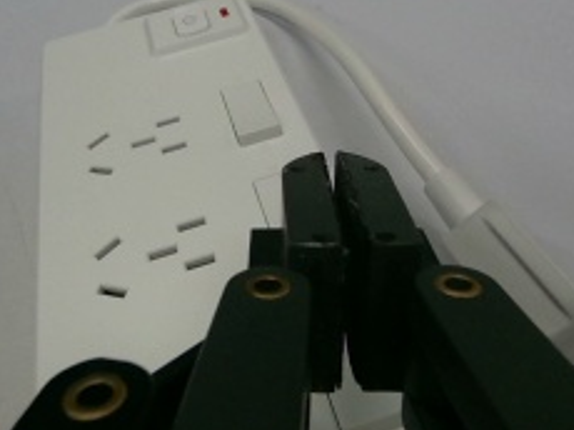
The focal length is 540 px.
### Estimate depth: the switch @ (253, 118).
Close to 169 mm.

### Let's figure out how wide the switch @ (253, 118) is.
Just about 13 mm.

